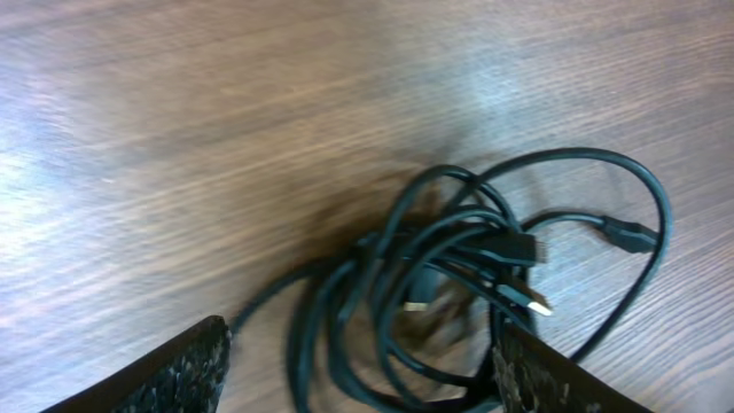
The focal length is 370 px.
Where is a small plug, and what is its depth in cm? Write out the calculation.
Pixel: (631, 235)
Endpoints: (600, 229), (656, 243)
Span in the image = sqrt((656 - 600)**2 + (243 - 229)**2) = 58 px
Physical span ~ 3.9 cm
Depth = focal length * physical span / span in the image = 370 * 3.9 / 58 = 24.9 cm
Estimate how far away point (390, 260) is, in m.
0.155
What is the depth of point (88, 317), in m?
0.143
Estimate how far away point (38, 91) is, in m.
0.125
